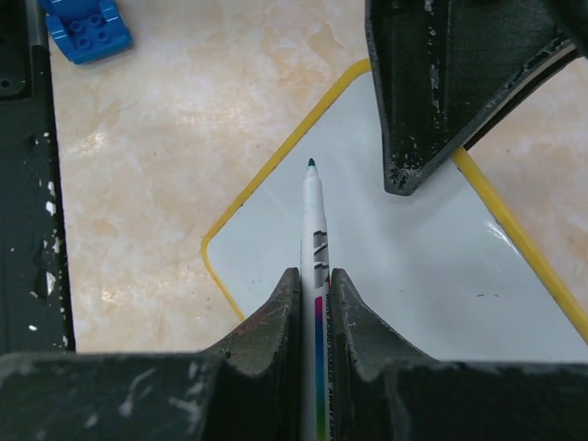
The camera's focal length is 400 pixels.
- the white marker at (314,211) depth (from camera) (cm): 15
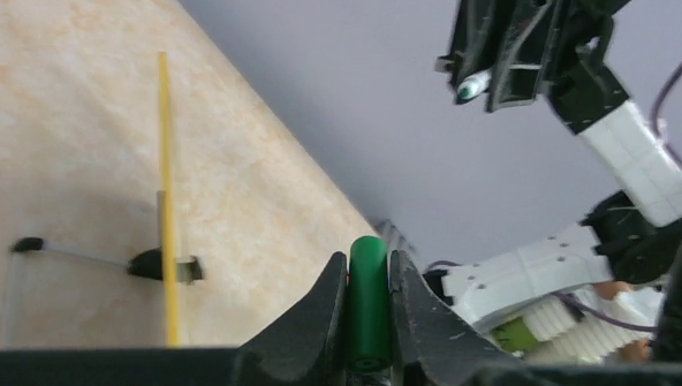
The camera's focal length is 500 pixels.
- the green marker cap at (368,302) depth (from camera) (cm): 12
